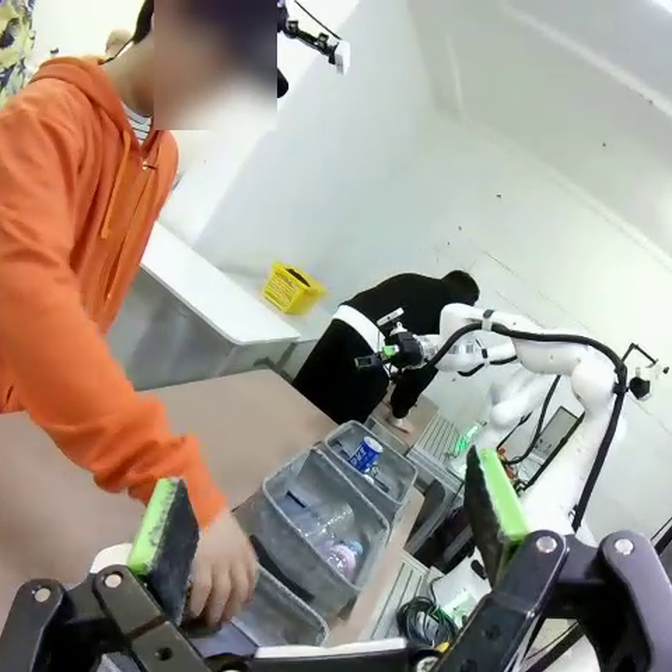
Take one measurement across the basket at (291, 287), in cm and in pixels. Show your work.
True span ≈ 27.6 cm
Opposite edges: (271, 275), (311, 305)
Apparent span = √((311 - 271)² + (305 - 275)²) = 50 px
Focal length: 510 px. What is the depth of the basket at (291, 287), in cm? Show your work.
Distance = focal length · true span / apparent span = 510 · 27.6 / 50 = 281.5 cm
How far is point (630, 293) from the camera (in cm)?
291.9
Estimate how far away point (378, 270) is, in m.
3.61
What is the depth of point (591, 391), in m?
0.96
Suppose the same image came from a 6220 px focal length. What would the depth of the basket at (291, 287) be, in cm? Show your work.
Distance = focal length · true span / apparent span = 6220 · 27.6 / 50 = 3433.4 cm
